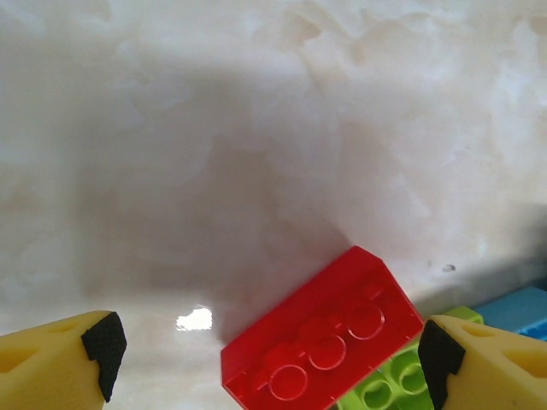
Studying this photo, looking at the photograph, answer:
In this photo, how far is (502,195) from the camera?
13.8 cm

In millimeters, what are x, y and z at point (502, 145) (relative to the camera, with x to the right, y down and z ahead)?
(95, -25, 135)

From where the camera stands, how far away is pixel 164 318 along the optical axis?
121 mm

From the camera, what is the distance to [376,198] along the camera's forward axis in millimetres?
129

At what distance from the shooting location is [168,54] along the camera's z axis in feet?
0.362

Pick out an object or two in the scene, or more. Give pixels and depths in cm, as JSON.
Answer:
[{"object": "red lego", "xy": [323, 342], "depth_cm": 11.2}, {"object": "lime lego", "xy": [393, 380], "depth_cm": 12.9}]

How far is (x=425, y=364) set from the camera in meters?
0.092

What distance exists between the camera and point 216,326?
125 millimetres

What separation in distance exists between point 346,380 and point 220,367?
1.85 inches

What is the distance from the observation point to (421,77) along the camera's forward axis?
126 millimetres

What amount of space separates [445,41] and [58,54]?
135 millimetres

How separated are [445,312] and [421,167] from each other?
0.062 m

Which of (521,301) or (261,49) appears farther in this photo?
(521,301)

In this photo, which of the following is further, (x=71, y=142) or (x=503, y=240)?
(x=503, y=240)

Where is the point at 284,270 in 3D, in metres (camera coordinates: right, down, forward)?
(0.006, 0.023, 0.126)

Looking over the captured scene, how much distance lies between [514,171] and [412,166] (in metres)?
0.047

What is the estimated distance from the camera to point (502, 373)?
62 mm

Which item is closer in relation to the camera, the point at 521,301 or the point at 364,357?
the point at 364,357
